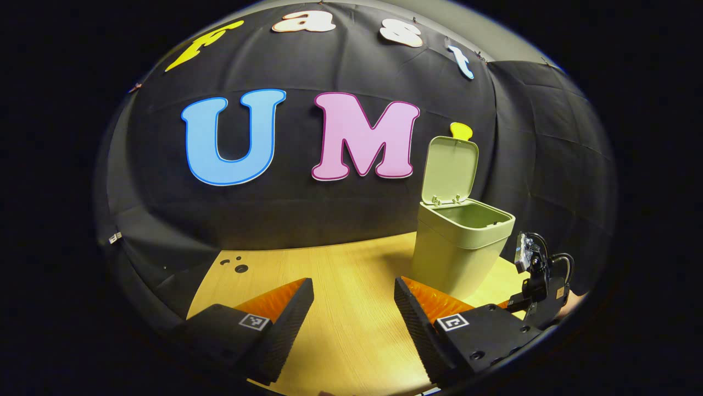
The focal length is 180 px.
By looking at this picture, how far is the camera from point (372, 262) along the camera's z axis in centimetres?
57.8

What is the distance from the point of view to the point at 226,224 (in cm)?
48.9

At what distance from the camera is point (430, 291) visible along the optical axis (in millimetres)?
106

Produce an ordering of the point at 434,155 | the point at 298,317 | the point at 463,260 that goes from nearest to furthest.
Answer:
the point at 298,317 < the point at 463,260 < the point at 434,155

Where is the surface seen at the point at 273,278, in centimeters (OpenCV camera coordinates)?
(-24.9, 27.7, 47.1)

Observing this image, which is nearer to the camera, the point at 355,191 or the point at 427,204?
the point at 427,204

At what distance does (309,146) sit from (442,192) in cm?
38.7

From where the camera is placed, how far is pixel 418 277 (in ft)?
1.41

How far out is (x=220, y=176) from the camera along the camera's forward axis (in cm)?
39.2

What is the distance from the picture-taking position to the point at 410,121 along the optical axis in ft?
1.57

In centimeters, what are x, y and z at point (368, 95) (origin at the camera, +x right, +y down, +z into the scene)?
(4.9, -34.8, 42.8)

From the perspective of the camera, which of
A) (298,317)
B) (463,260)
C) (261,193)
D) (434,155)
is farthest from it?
(261,193)

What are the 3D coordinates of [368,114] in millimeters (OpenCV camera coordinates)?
(46, -282, 450)

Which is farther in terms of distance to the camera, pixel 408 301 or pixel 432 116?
pixel 432 116

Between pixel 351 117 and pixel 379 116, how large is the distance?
0.09 meters

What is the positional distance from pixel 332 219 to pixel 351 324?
0.38m

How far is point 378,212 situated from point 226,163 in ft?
1.72

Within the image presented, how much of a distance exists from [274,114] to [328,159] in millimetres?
210

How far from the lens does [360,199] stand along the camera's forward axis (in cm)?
57.3

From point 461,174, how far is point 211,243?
91.2 centimetres

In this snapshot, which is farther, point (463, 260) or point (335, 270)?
point (335, 270)

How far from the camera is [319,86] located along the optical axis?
384 millimetres

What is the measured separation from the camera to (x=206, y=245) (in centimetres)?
50.6
